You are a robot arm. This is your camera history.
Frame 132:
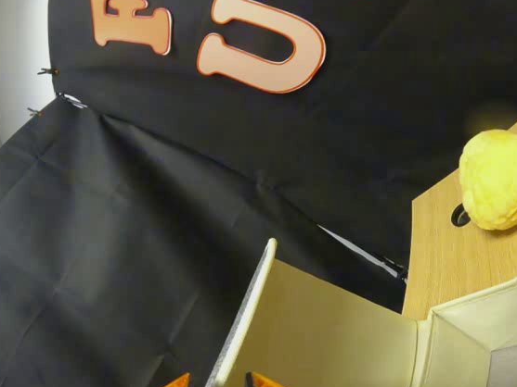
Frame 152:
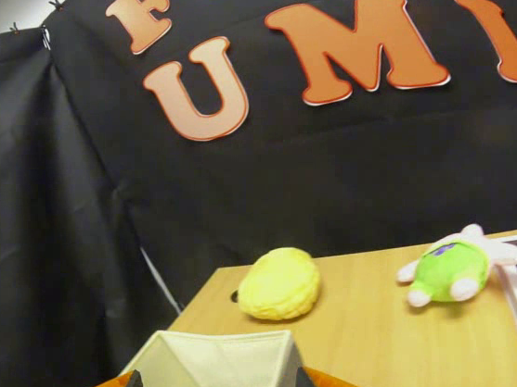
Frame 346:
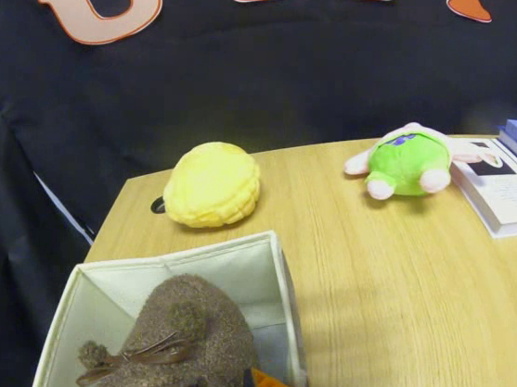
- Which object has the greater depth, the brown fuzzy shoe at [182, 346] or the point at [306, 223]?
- The point at [306, 223].
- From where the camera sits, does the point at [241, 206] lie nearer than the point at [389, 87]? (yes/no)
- Yes.
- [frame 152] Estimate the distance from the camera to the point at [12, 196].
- 672 mm.
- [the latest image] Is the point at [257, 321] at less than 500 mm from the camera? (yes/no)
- Yes.
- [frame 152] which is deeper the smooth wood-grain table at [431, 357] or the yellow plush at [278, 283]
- The yellow plush.
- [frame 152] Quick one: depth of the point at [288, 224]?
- 845 mm.
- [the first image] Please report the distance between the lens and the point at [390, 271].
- 870 mm.
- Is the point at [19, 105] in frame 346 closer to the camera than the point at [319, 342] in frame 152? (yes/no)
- No.
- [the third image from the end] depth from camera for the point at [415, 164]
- 724 mm.
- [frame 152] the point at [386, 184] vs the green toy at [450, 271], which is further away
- The point at [386, 184].
